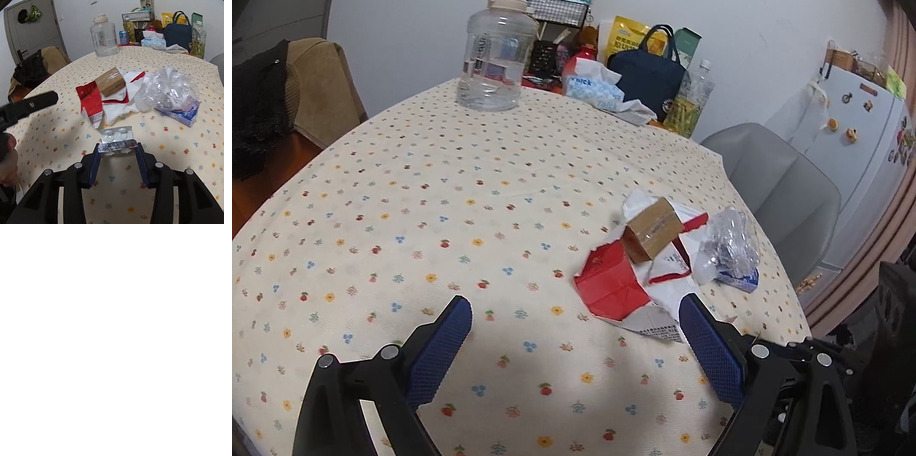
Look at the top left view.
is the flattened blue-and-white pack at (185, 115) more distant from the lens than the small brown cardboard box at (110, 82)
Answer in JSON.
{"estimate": false}
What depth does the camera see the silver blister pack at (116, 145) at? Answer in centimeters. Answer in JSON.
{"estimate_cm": 11.2}
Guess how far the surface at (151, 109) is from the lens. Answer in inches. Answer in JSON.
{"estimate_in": 6.8}
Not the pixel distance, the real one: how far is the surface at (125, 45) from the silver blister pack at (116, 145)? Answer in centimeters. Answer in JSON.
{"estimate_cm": 74.5}
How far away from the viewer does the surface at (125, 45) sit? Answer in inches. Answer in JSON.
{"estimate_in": 25.3}
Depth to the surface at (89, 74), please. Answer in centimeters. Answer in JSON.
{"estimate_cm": 32.7}
